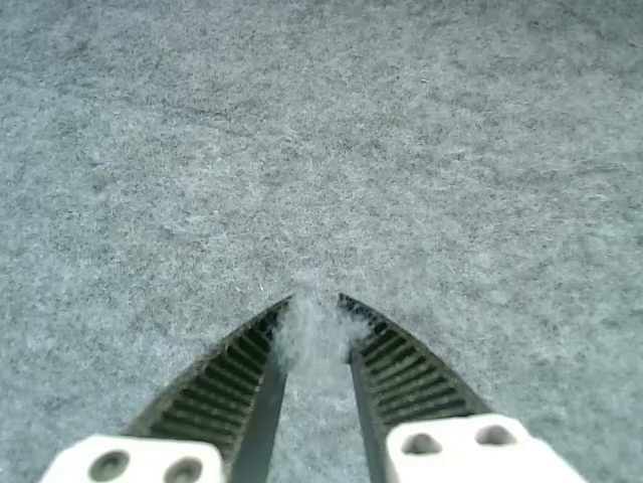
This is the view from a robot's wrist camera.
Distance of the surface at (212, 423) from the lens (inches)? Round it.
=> 3 inches
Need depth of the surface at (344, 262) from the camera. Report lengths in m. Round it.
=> 0.18 meters
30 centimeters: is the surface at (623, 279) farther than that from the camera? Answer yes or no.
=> no
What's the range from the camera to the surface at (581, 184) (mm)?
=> 184 millimeters
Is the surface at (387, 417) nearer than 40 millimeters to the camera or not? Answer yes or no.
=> no
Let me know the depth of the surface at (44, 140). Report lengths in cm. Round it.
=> 21 centimeters
